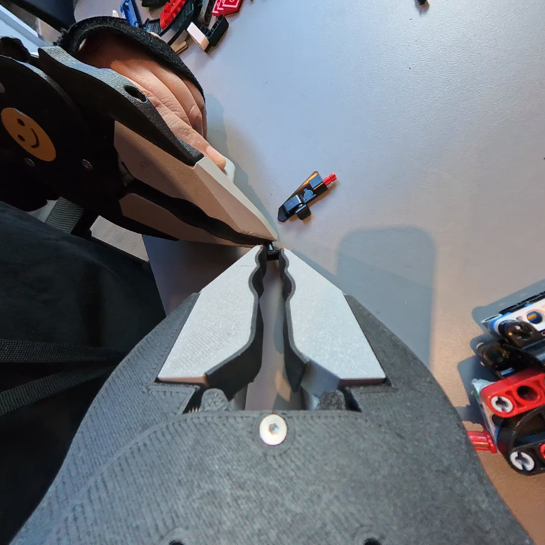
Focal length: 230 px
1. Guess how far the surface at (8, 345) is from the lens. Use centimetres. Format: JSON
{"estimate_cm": 15.1}
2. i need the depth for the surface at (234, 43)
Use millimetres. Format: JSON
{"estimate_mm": 209}
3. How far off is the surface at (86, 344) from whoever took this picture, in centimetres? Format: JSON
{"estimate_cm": 19.0}
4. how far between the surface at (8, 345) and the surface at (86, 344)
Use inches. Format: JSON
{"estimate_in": 1.8}
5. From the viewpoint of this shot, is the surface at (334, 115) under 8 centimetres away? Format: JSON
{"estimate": false}
